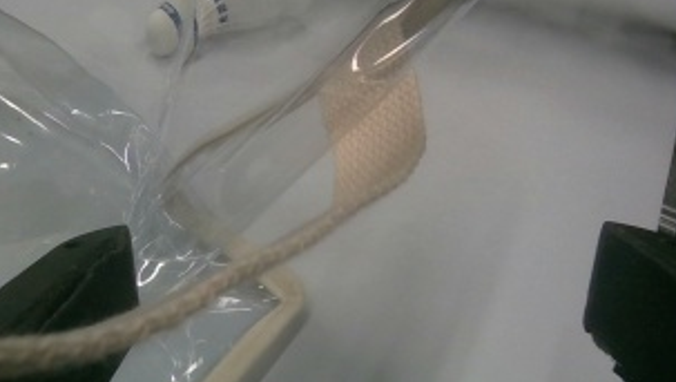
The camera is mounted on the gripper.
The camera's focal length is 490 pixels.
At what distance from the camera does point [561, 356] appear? Roughly 18.4 centimetres from the viewpoint.
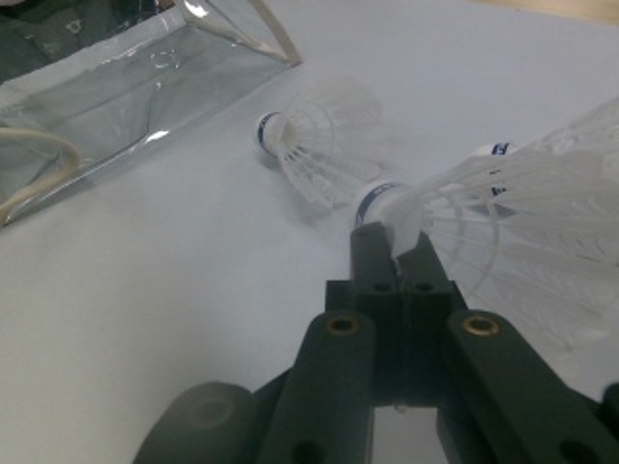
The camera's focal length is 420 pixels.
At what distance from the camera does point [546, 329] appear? Roughly 12.7 centimetres from the viewpoint.
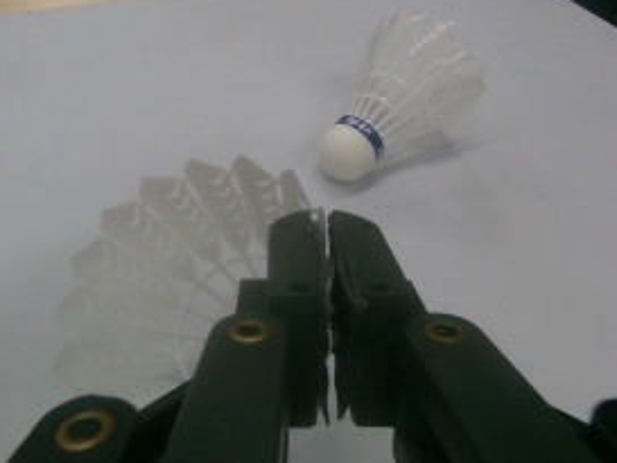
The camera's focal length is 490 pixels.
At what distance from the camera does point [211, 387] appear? Roughly 6.0 centimetres from the viewpoint.
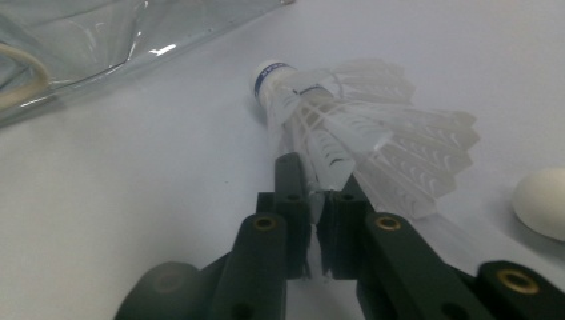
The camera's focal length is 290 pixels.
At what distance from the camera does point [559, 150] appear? Roughly 13.2 centimetres from the viewpoint.
